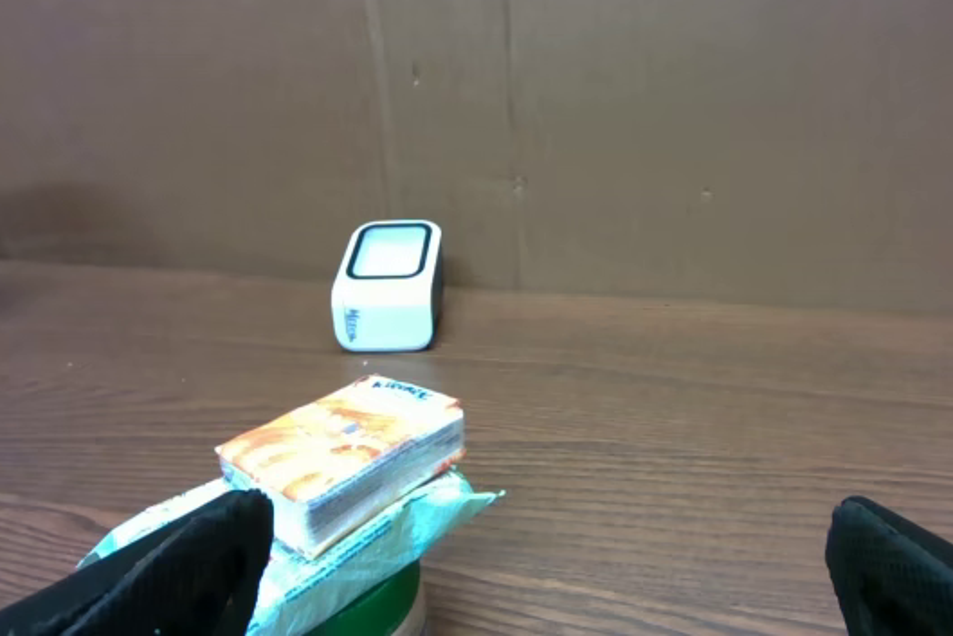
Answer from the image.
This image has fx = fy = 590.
lateral gap to the teal packet seen at x=310, y=588 - 3.0in to the left
camera range to the teal packet seen at x=310, y=588 - 7.2in
